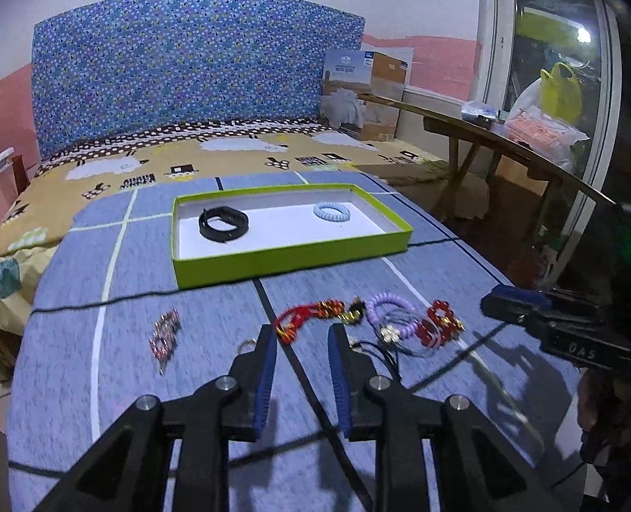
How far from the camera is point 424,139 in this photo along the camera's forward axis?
1.328 m

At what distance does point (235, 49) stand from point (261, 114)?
1.415 feet

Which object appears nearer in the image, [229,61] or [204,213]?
[204,213]

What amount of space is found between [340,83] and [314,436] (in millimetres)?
1570

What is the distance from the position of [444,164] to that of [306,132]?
728 millimetres

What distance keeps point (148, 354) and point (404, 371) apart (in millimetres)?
201

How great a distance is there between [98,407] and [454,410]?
0.208 meters

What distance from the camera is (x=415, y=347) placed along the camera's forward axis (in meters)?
0.213

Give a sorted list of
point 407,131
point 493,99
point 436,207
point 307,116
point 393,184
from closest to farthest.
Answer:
point 393,184, point 436,207, point 493,99, point 407,131, point 307,116

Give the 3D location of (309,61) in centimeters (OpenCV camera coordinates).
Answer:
(-2.0, -116.3, 128.5)

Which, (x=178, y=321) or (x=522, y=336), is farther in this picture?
(x=522, y=336)

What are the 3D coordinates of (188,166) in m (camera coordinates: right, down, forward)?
(-0.377, -0.273, 0.709)

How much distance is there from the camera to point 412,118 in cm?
134.5

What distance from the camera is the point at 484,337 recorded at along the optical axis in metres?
0.228

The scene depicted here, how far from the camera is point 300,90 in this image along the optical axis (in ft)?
4.548

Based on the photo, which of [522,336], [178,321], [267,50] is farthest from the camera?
[267,50]

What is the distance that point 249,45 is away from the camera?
1.074m

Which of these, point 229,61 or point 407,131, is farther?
point 407,131

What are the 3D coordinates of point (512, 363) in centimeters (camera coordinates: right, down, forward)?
(20.2, 10.7, 19.9)

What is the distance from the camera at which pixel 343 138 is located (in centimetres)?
128.1

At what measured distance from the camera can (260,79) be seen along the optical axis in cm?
123.2

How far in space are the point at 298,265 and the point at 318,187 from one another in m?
0.178

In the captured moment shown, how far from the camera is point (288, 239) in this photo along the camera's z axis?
0.322 meters
